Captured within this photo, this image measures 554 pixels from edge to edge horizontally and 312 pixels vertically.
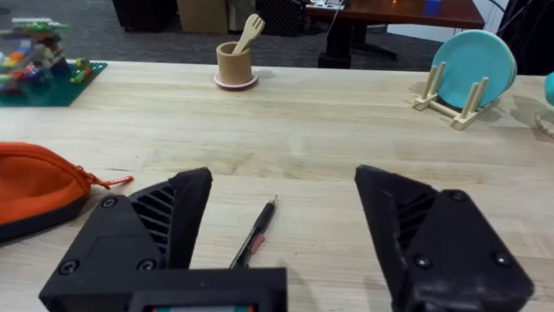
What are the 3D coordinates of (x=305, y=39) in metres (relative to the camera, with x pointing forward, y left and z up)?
(3.047, -0.277, 1.113)

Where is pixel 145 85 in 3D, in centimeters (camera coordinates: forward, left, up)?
(58.8, 24.0, 12.9)

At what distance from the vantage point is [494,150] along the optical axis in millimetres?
439

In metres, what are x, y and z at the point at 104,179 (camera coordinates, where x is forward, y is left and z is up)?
(0.404, 0.216, -0.029)

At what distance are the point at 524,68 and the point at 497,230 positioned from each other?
1746 millimetres

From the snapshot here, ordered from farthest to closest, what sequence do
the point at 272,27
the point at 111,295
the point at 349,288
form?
the point at 272,27, the point at 349,288, the point at 111,295

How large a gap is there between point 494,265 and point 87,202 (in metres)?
0.40

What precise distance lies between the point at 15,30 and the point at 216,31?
9.046ft

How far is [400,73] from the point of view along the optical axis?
2.031 feet

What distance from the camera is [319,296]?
288mm

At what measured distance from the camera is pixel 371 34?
9.796ft

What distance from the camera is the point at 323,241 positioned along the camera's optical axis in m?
0.33

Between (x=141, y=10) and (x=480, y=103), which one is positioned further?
(x=141, y=10)

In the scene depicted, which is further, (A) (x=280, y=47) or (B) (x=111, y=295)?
(A) (x=280, y=47)

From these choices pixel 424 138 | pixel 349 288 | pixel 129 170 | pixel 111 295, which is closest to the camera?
pixel 111 295

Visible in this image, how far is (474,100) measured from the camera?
18.17 inches

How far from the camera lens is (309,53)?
2.83 m

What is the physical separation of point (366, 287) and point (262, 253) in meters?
0.10

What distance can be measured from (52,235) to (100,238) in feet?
0.93

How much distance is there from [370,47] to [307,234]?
2627mm

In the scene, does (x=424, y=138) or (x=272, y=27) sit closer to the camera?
(x=424, y=138)

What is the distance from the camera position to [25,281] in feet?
1.00

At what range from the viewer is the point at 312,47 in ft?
9.61
